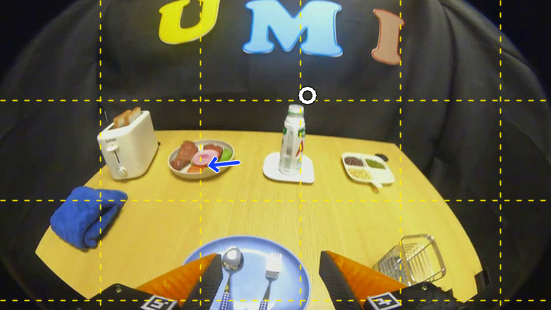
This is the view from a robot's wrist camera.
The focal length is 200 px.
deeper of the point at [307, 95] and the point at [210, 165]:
point at [307, 95]
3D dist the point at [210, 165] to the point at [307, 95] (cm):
44.6
